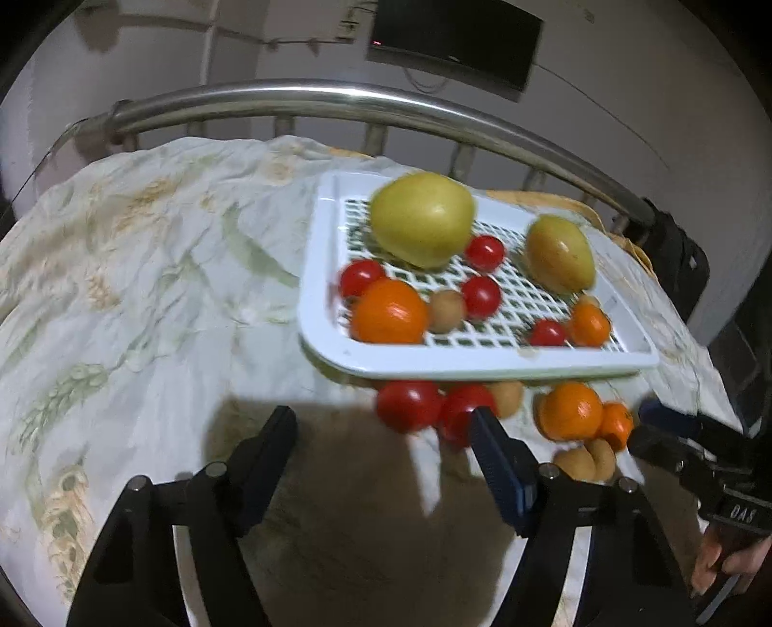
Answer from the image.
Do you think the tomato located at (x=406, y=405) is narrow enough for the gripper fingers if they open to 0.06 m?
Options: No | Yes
Yes
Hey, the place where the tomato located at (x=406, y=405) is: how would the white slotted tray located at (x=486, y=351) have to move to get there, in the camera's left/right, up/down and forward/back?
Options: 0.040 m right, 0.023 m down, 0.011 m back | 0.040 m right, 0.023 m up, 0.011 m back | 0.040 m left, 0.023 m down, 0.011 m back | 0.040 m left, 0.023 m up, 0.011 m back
0.040 m left, 0.023 m down, 0.011 m back
